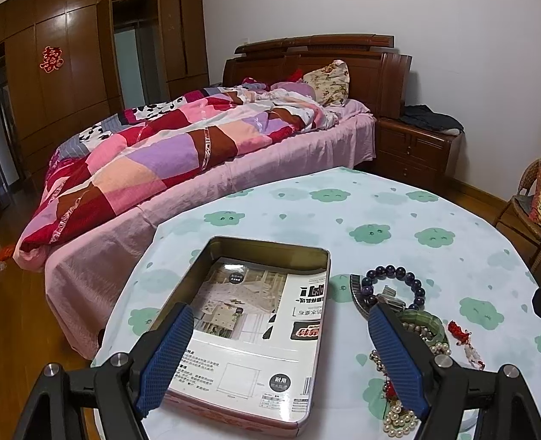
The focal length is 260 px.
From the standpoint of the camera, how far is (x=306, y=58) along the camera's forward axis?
1.87m

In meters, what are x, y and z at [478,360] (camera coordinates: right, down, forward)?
(0.217, 0.144, 0.181)

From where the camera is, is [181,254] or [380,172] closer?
[181,254]

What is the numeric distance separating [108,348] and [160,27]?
136.76 inches

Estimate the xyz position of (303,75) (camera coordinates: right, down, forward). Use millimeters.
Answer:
(249, -1129, 1832)

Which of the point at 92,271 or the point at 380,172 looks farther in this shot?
the point at 380,172

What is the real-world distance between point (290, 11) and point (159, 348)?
2728 mm

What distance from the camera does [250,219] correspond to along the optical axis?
1.391 ft

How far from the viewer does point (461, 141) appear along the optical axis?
142.4 cm

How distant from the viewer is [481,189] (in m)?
1.45

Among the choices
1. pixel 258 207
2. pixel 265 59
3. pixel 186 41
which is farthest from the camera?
pixel 186 41

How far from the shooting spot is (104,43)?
2.02m

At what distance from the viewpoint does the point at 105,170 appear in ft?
2.69

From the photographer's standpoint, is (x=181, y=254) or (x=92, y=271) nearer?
(x=181, y=254)

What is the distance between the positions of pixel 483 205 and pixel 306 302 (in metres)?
1.90

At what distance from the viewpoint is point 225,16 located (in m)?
2.49

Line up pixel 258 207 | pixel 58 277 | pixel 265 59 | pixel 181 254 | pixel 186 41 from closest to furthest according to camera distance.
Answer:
1. pixel 181 254
2. pixel 258 207
3. pixel 58 277
4. pixel 265 59
5. pixel 186 41

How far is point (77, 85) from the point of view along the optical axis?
2.09 metres

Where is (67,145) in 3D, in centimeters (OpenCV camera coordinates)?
(-143.8, -54.9, 141.0)

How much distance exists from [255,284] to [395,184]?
0.35 meters

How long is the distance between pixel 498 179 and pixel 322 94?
1384 millimetres

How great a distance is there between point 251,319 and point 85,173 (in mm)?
1042

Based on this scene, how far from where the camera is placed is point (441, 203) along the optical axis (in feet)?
1.37
